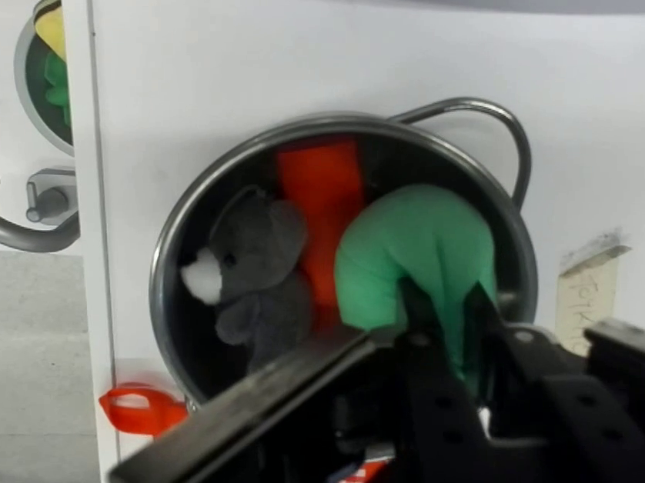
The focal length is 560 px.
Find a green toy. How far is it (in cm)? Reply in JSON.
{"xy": [419, 236], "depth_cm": 15.4}
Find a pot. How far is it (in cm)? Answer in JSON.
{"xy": [409, 157], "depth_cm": 17.5}
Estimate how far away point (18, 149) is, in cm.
59.0
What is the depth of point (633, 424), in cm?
9.2
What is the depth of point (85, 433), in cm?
129.1
